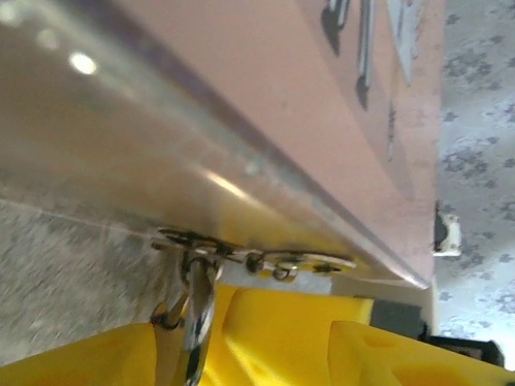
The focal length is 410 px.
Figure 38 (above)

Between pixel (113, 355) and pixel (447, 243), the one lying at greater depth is pixel (447, 243).
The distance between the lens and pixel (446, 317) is 545 millimeters.
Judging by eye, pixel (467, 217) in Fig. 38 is 519 millimeters from the camera.
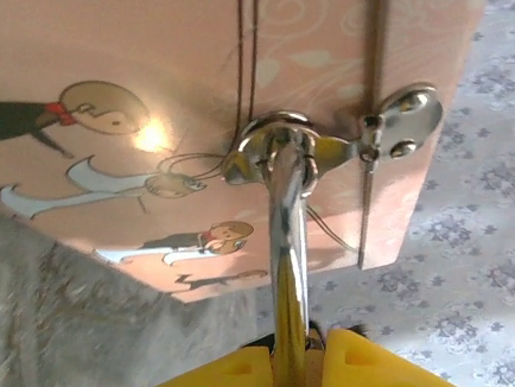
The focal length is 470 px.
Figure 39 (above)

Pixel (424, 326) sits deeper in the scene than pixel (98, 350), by 370 millimeters.
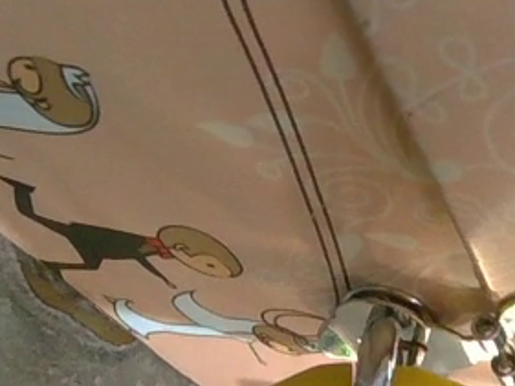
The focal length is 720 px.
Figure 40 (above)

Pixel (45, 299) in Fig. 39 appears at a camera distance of 153 millimeters.
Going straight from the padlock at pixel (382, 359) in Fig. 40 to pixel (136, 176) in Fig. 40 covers 37 millimeters.
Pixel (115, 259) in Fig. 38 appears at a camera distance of 128 millimeters.
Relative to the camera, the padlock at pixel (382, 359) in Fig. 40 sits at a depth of 81 millimeters.
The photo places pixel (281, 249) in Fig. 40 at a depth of 94 millimeters.
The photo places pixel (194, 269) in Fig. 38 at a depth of 109 millimeters.
